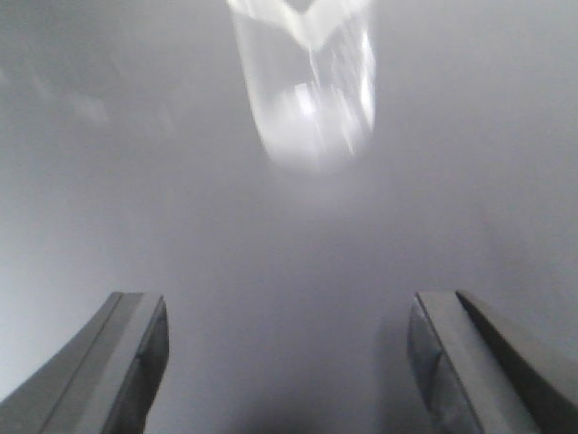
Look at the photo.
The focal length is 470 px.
The spot at (156, 262) appears at a camera distance of 19.9cm.
Measured from the camera, the spot at (463, 61) is 26.0cm away.
The camera depth at the spot at (291, 397) is 16.1cm.
